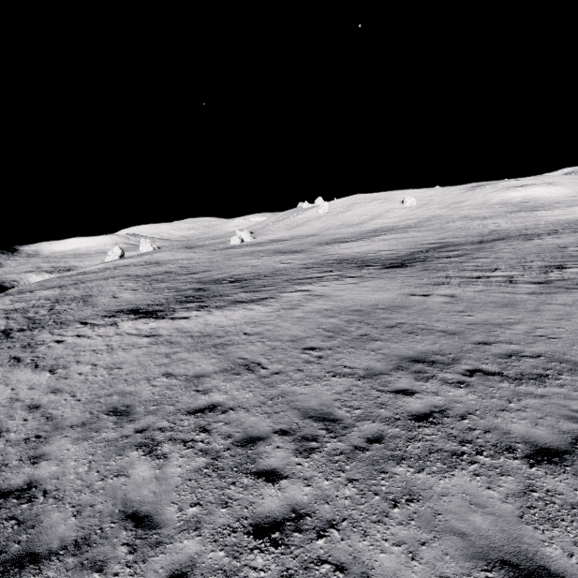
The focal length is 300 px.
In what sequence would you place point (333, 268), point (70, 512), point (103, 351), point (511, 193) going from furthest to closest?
point (511, 193), point (333, 268), point (103, 351), point (70, 512)

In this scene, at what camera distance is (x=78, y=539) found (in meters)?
4.96

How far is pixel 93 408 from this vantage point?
899 cm

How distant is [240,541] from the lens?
4612 mm

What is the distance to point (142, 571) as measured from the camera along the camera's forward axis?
4342 mm

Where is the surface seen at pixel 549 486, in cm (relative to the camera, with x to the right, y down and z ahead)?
(425, 323, 491)

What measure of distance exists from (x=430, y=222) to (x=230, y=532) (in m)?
60.1

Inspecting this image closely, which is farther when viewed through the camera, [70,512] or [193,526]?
[70,512]

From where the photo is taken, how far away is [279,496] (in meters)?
5.32

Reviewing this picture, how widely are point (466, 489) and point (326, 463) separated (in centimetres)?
240

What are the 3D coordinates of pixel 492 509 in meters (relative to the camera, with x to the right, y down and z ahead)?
(3.16, 3.43, 4.66)

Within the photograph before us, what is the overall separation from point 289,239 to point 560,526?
214 ft

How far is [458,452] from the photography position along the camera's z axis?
5.81 metres

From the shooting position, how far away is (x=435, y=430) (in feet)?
21.1

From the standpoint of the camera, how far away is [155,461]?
6524mm

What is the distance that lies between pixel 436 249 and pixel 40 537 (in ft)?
111

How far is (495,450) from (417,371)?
10.3 ft

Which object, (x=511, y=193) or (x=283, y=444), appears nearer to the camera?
(x=283, y=444)

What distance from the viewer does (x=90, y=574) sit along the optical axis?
173 inches

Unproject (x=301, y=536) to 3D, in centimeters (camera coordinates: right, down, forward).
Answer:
(19, 383, 459)

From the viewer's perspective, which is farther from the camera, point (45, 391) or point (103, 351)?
point (103, 351)

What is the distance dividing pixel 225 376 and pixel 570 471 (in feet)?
27.8

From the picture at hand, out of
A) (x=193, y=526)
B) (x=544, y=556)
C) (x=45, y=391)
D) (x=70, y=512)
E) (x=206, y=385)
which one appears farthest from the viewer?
(x=45, y=391)
